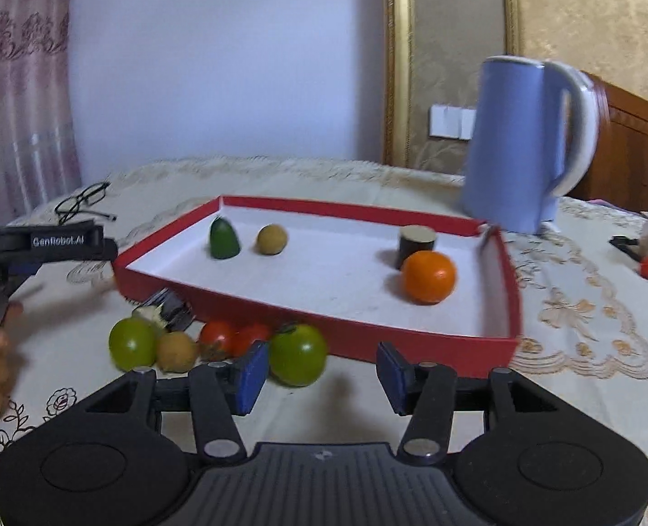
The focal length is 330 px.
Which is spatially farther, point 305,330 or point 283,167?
point 283,167

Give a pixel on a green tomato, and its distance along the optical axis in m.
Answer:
(298, 354), 0.176 m

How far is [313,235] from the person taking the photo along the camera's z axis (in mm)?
366

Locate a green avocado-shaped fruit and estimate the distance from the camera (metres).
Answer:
(224, 238), 0.316 metres

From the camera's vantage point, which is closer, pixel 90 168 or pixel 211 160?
pixel 211 160

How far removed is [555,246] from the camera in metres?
0.359

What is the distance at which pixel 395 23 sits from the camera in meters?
0.739

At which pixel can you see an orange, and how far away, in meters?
(428, 278), 0.246 meters

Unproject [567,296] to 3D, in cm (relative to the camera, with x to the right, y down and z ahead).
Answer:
(22.8, 3.1, 25.8)

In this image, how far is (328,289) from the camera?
0.278 meters

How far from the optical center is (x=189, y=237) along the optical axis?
354 millimetres

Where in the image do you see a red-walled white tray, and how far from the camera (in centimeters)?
[453, 350], 17.7 centimeters

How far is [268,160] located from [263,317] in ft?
2.031

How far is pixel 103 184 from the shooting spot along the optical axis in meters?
0.541

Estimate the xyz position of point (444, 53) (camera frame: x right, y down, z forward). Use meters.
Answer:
(0.334, -0.581, 0.773)

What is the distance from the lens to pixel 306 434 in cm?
15.8

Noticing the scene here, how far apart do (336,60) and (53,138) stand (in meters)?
1.137

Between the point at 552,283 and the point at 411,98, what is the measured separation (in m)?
0.738

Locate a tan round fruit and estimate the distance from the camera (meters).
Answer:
[271,240], 0.318 meters

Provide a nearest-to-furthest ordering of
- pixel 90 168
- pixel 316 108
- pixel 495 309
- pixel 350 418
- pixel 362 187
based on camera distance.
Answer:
pixel 350 418 < pixel 495 309 < pixel 362 187 < pixel 316 108 < pixel 90 168

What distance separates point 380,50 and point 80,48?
3.808 feet

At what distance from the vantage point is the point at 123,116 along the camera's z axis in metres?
1.019

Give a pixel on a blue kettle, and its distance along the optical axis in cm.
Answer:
[524, 146], 35.2 cm
